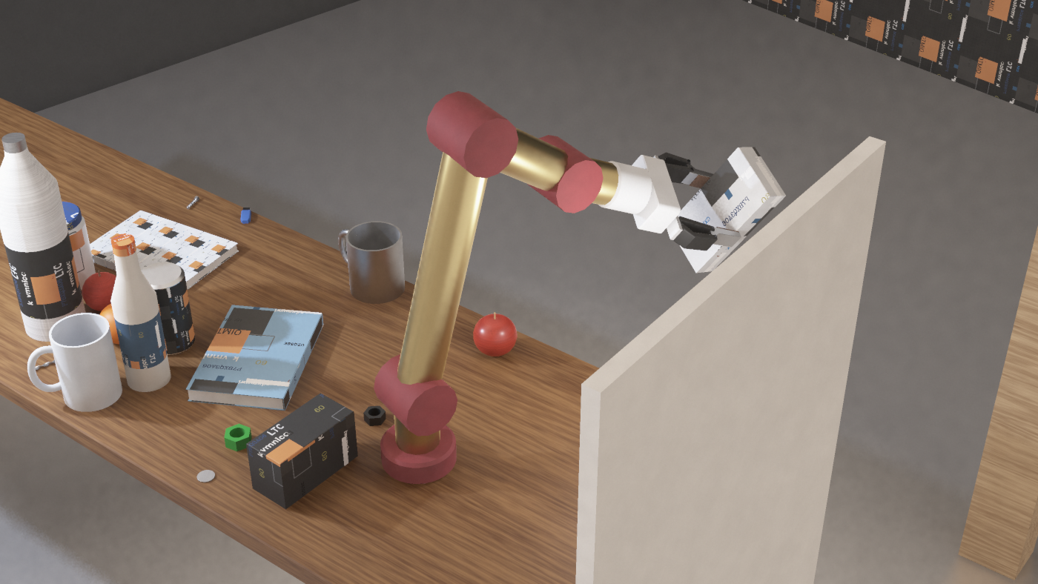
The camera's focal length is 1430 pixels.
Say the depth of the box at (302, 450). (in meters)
1.77

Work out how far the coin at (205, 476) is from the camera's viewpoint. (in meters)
1.83

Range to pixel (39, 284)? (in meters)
2.02

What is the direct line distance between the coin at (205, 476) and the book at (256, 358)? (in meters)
0.23

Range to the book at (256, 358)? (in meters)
2.01

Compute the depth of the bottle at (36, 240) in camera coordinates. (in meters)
1.98

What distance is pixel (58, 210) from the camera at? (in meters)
1.99

